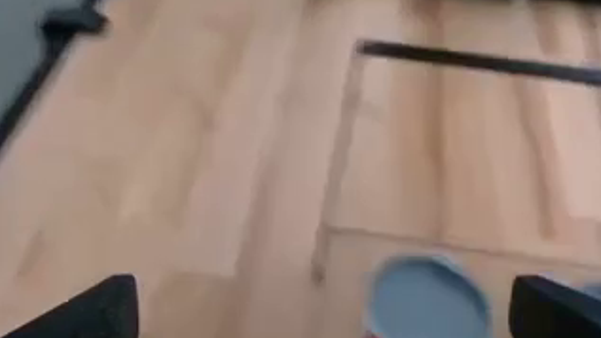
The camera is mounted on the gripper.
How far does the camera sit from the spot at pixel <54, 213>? Approximately 42.0 centimeters.
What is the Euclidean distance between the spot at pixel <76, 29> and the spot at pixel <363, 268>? Approximately 36.0 centimeters.
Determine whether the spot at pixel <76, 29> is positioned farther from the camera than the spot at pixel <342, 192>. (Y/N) Y.
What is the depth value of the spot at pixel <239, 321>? Approximately 37.6 centimeters.
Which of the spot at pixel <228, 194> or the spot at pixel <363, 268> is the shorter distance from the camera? The spot at pixel <363, 268>.
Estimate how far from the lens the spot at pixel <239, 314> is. Approximately 38.0 centimeters.
